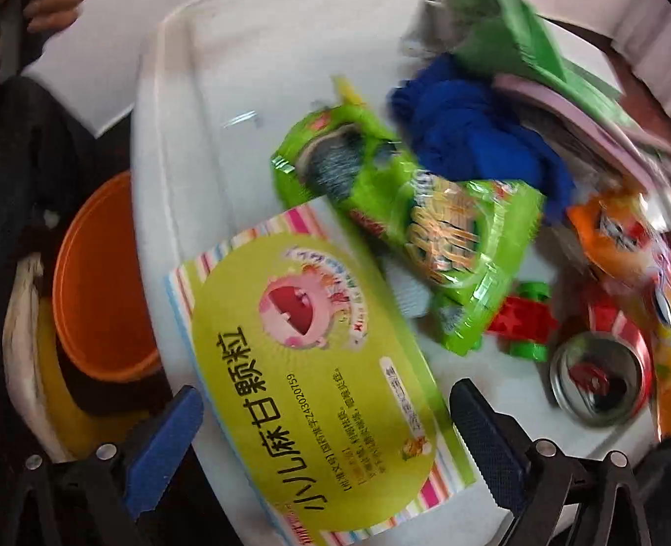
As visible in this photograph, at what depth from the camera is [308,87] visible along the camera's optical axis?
0.185 metres

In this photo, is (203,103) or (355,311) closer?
(355,311)

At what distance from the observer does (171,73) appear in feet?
0.666

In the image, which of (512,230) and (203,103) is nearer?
(512,230)

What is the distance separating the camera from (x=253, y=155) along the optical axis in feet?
0.561

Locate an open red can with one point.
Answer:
(599, 379)

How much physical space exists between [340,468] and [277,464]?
2.4 centimetres

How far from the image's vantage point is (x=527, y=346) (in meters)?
0.120

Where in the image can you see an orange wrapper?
(643, 256)

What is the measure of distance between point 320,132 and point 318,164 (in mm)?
19

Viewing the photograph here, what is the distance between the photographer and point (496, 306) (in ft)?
0.360

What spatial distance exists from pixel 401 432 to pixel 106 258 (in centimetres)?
43.1

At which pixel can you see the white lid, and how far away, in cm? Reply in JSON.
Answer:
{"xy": [165, 122], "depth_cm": 18.6}

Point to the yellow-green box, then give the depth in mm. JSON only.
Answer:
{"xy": [303, 384], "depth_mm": 104}

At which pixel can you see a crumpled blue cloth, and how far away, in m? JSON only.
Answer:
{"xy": [465, 132], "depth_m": 0.117}

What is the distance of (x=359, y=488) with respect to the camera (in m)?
0.092

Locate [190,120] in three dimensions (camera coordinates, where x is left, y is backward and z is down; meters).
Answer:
(0.104, -0.184, -0.115)

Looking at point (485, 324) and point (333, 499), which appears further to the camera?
point (485, 324)

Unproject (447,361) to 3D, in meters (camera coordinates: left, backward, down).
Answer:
(-0.056, -0.137, 0.043)

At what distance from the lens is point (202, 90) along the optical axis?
19.2cm

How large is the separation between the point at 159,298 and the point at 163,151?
10.7cm

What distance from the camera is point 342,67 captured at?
0.189m

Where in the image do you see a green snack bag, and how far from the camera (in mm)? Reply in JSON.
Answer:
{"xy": [417, 216], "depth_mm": 107}
